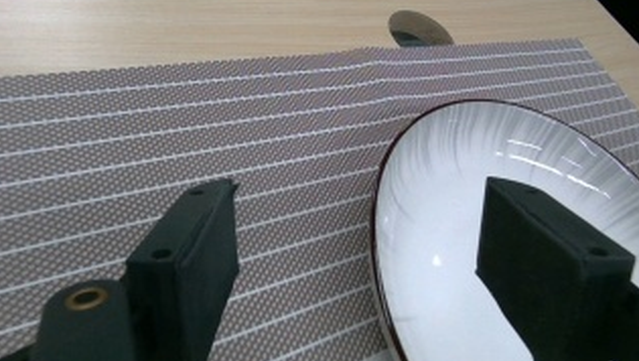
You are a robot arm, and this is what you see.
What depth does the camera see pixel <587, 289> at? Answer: Around 6.9 cm
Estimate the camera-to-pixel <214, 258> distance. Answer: Around 8.6 cm
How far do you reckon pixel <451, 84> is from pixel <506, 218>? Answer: Around 20.1 cm
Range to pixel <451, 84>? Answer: Around 27.5 cm
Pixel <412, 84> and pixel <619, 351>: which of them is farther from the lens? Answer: Pixel <412, 84>
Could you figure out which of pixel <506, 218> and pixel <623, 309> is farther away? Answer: Pixel <506, 218>
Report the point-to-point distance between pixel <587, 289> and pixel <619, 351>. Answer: Around 1.1 cm
